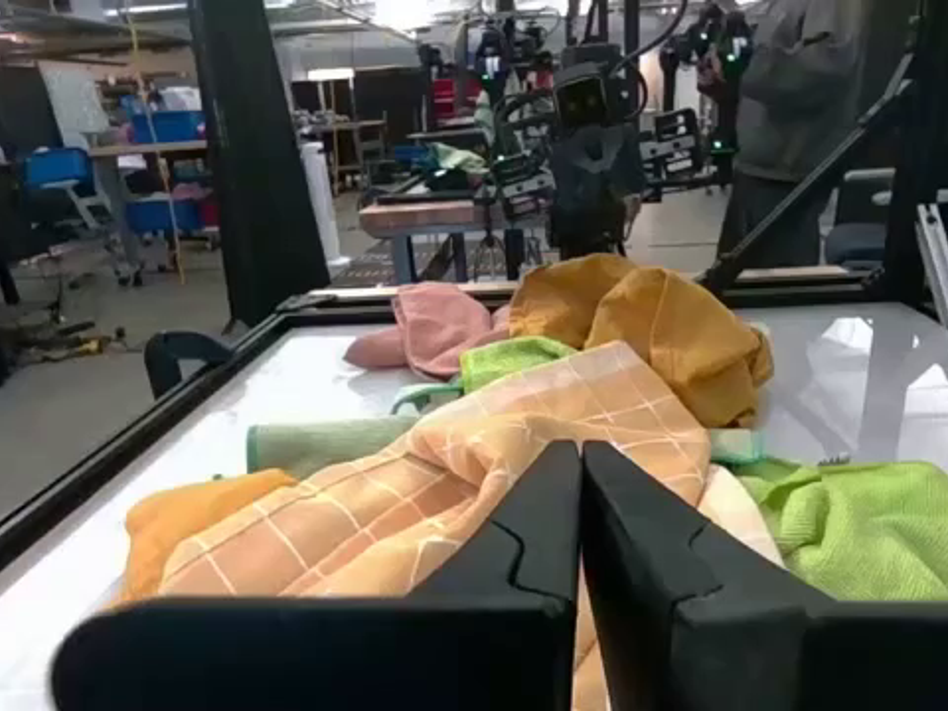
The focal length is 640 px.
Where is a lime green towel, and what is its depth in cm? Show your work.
Location: (496, 354)
Opposite edges: (460, 374), (553, 339)
Size in pixels = sqrt((553 - 460)**2 + (374 - 339)**2) = 99 px
Physical size ~ 7.6 cm
Distance = focal length * physical size / size in pixels = 640 * 7.6 / 99 = 49.1 cm
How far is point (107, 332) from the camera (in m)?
3.57
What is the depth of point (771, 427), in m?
0.49
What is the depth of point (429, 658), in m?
0.03
